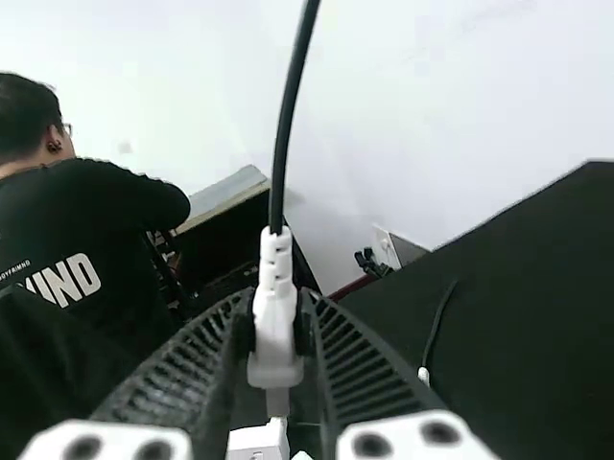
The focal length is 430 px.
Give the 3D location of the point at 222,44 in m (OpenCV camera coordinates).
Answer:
(-0.254, -0.574, 1.399)

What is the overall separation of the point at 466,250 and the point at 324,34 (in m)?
0.756

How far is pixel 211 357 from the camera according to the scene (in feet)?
0.312

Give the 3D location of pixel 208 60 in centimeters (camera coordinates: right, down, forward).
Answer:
(-30.1, -52.9, 141.8)

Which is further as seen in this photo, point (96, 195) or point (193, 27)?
point (193, 27)

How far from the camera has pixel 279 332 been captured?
12.0 cm

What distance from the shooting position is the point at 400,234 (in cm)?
124.2

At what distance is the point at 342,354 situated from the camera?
94 mm

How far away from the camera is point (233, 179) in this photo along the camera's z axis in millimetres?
1503

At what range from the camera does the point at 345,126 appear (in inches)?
47.02

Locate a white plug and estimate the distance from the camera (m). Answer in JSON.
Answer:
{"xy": [275, 321], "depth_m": 0.119}

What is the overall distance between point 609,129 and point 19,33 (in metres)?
1.588

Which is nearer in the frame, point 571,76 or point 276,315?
point 276,315

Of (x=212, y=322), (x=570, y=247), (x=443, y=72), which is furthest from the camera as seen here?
(x=443, y=72)

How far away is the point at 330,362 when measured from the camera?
0.093 meters

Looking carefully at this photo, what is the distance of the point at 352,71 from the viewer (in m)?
1.012

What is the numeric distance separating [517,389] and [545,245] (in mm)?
169

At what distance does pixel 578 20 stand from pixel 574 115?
0.384 feet
